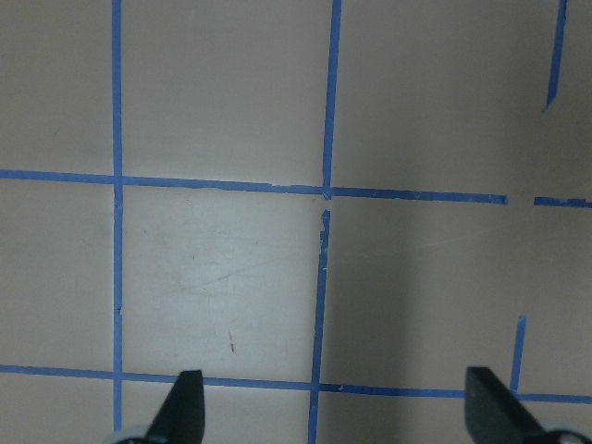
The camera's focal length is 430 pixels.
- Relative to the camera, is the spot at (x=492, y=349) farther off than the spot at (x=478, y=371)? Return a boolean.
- true
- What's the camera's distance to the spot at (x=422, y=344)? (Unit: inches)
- roughly 20.1 inches
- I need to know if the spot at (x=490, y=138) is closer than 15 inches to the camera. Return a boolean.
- false
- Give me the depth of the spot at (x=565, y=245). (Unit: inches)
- roughly 19.4 inches
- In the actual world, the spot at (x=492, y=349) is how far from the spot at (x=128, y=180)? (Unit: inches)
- roughly 18.5 inches
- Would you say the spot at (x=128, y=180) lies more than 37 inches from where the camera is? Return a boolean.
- false
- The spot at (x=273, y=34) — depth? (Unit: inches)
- roughly 18.4 inches
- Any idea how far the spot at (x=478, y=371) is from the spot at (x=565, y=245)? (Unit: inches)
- roughly 17.1 inches
